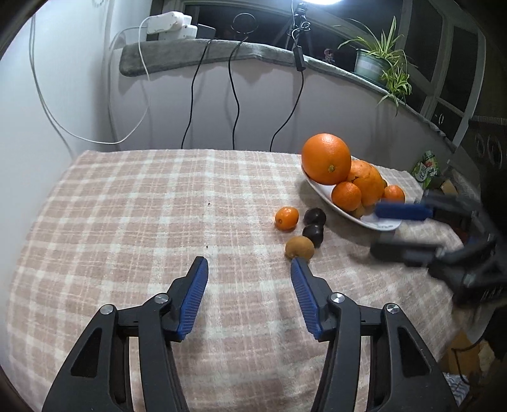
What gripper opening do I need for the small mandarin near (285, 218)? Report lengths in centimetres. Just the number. 2.6
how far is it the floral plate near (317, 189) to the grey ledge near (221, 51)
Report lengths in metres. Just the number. 0.363
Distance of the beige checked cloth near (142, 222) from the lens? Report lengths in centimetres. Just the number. 18.7
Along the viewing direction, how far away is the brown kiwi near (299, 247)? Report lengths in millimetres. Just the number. 172
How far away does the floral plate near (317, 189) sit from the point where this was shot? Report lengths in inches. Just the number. 8.7
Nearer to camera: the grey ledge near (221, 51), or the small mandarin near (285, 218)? small mandarin
